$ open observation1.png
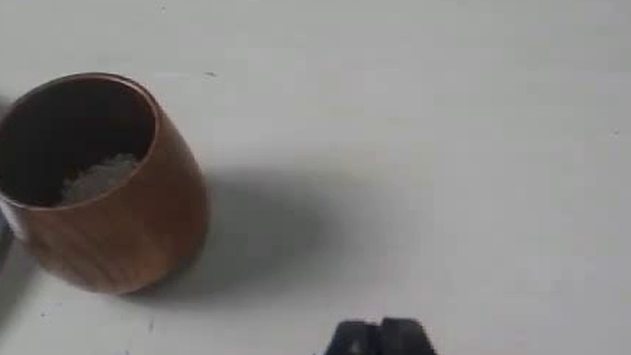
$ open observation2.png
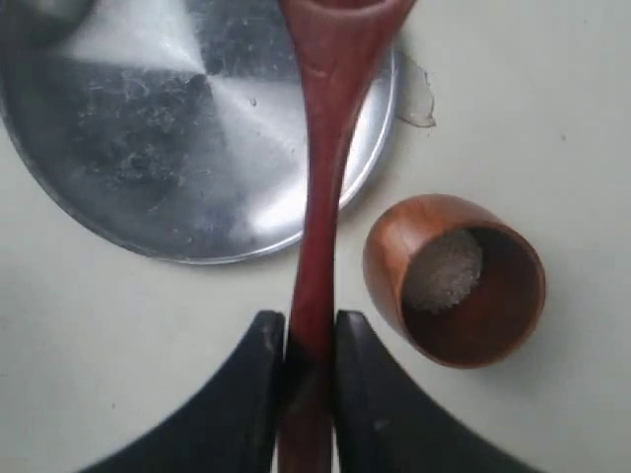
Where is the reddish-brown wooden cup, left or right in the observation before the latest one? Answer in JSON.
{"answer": "left"}

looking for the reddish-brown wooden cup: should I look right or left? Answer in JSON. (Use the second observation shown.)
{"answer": "right"}

